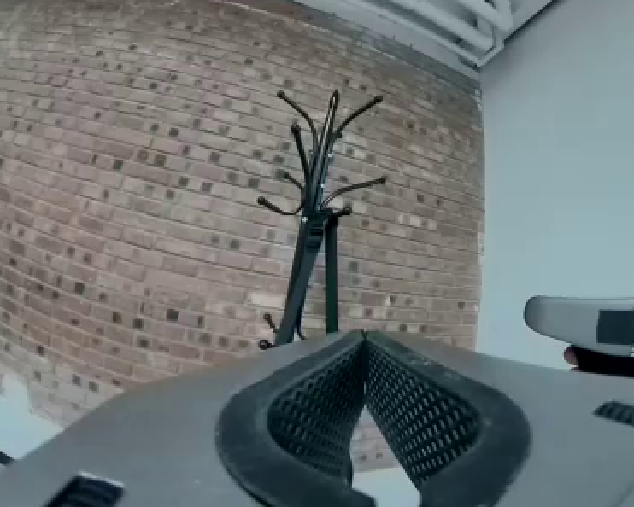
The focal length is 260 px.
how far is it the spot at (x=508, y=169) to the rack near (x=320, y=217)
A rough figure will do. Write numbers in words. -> One hundred eleven centimetres.
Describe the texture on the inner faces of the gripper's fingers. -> A black, grid-like mesh texture
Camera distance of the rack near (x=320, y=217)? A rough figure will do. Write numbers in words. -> Sixty-two centimetres.
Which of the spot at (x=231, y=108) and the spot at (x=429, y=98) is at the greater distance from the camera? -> The spot at (x=429, y=98).
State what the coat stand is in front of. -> The coat stand is in front of a brick wall.
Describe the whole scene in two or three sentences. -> A gripper with dark, textured fingers fills the bottom of the view, facing a dark coat stand with curved hooks. Behind the stand is a reddish-brown brick wall, which meets a plain pale wall on the right. White pipes run along the ceiling at the top right.
